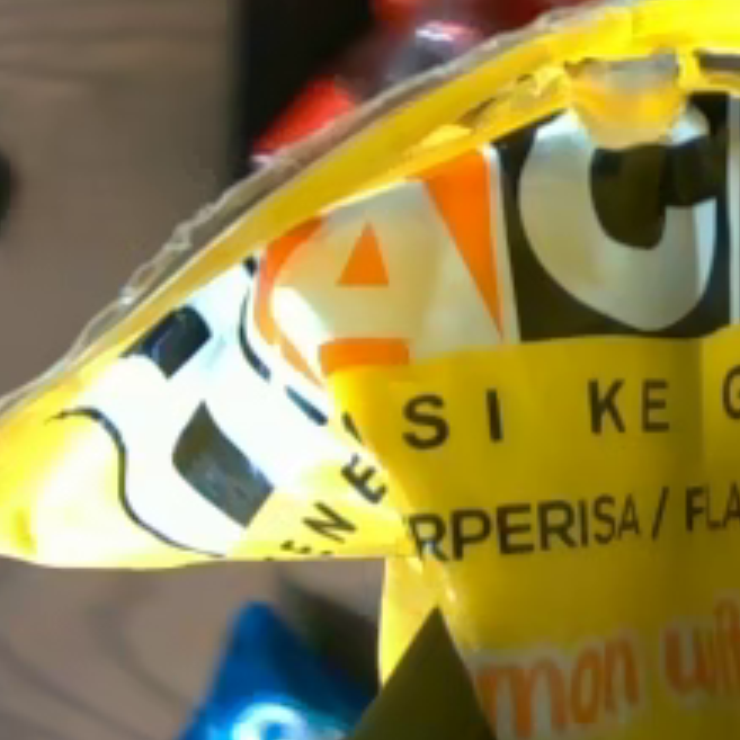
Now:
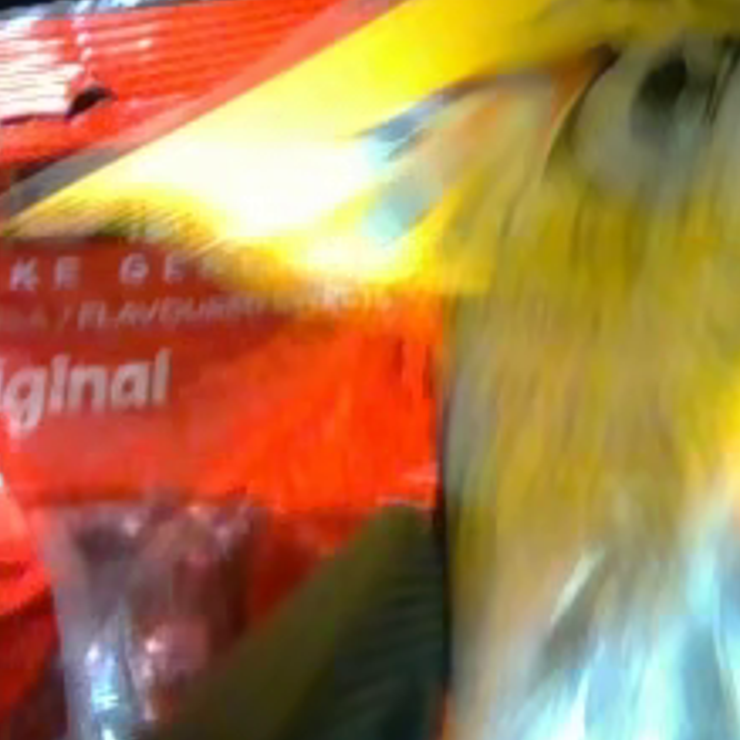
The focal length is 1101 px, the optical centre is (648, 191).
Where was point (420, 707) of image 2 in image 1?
on the gripper
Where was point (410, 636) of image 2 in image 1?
on the gripper
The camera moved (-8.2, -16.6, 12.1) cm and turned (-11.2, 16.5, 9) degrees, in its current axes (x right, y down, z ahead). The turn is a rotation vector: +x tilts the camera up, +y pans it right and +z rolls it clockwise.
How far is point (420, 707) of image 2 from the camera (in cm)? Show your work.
In image 1: it moves with the camera, so can't triangulate
Estimated depth: about 8.8 cm
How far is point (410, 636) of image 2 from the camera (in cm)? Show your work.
In image 1: it moves with the camera, so can't triangulate
Estimated depth: about 8.4 cm
